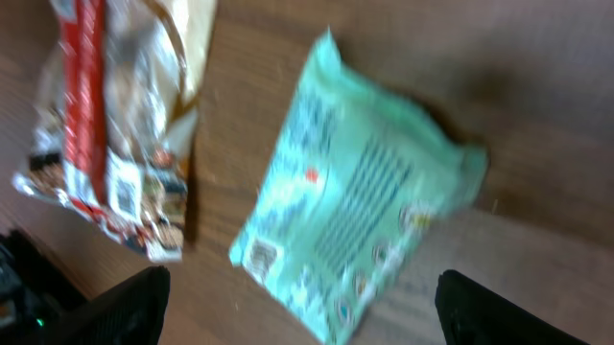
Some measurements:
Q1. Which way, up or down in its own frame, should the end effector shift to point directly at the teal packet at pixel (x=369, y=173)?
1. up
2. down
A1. 1.

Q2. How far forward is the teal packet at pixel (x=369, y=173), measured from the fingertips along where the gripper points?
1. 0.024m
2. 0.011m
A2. 1.

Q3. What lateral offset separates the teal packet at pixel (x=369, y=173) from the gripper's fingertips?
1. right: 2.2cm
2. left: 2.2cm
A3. 1.

